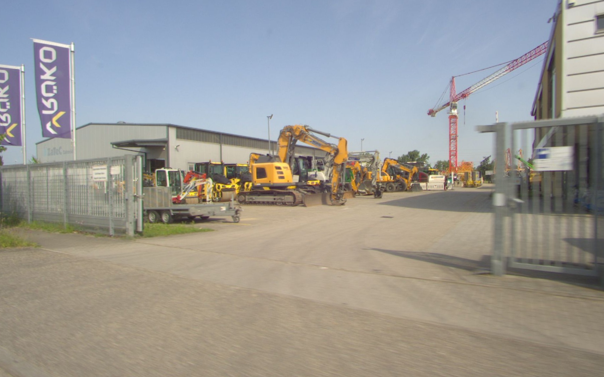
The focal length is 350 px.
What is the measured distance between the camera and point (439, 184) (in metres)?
46.2

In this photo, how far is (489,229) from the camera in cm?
1020

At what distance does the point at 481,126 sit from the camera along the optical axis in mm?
4946

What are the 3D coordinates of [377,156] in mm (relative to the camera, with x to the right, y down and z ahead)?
(5699, -2277, 25938)

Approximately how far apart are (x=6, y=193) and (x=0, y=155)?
16.8 ft

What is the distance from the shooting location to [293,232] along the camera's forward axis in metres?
10.2

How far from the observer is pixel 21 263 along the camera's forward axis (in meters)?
6.44

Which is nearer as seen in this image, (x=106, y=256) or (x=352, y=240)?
(x=106, y=256)

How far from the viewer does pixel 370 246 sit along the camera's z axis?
25.7 ft

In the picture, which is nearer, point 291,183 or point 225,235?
point 225,235

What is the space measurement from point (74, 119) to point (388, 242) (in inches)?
436

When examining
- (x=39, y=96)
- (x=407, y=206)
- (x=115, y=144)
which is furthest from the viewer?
(x=115, y=144)

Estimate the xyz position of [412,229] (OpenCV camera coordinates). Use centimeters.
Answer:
(334, 119, 1050)

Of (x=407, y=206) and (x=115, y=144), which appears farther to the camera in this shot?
(x=115, y=144)

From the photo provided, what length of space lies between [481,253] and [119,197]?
9.18 m

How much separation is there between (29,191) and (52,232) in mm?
2803

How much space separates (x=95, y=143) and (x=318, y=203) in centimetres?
4111

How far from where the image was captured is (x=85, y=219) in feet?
34.1

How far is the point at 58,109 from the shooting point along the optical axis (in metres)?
11.6

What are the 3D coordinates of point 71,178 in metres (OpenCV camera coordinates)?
(-7.46, -0.31, 11.18)

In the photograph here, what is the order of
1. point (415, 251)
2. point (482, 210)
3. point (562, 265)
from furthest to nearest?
1. point (482, 210)
2. point (415, 251)
3. point (562, 265)

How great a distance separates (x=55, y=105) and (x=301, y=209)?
11.2 m

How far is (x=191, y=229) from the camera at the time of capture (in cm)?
1017
